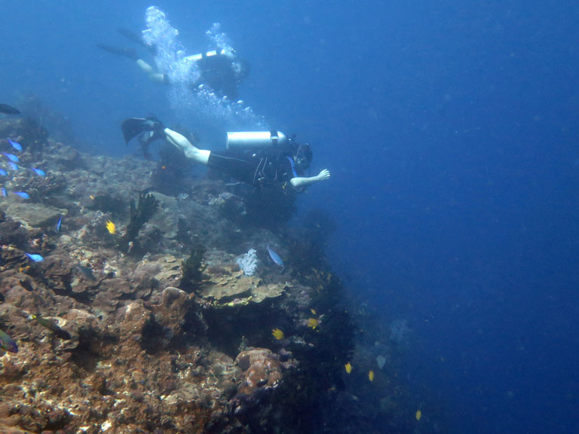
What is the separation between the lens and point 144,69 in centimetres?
1891

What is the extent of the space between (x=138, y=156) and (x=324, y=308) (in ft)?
54.4

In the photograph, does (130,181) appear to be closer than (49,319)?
No

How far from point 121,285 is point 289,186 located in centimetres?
668

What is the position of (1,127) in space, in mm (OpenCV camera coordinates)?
(-14545, -4524, 15574)

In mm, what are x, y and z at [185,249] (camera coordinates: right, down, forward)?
(-2911, 906, 8385)

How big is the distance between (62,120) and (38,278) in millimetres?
26826

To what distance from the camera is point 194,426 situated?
3.26 meters

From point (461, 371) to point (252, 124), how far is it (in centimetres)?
3090

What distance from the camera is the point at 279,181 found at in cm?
927

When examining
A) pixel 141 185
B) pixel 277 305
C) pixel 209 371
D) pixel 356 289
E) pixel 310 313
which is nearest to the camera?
pixel 209 371

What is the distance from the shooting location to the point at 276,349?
5.90m

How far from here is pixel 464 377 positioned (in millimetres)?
25434

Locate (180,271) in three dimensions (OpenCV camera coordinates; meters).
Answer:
(-2.19, 1.11, 6.06)

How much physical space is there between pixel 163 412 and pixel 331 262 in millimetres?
19290

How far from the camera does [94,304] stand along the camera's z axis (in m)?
4.98

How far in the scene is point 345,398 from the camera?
25.0 ft

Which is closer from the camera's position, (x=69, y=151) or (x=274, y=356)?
(x=274, y=356)

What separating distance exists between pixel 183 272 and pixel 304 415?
3393 millimetres

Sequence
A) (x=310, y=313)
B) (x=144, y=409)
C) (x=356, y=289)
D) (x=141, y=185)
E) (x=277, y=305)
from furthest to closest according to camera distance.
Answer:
(x=356, y=289) > (x=141, y=185) > (x=310, y=313) > (x=277, y=305) > (x=144, y=409)

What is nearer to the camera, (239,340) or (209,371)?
(209,371)

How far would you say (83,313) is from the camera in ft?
13.0

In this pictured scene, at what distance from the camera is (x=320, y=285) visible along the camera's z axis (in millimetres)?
9991
